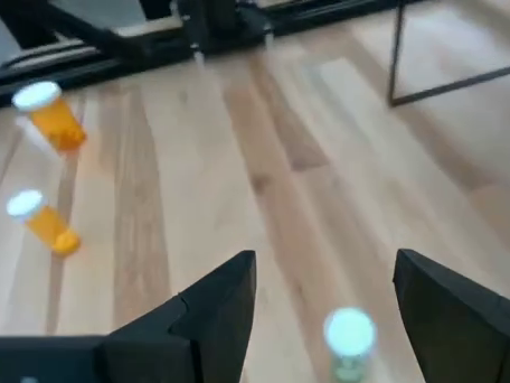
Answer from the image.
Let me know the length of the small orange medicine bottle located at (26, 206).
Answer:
6.5 centimetres
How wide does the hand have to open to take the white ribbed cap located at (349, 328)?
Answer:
2.6 centimetres
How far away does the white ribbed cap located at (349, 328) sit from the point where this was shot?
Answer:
19.1 centimetres
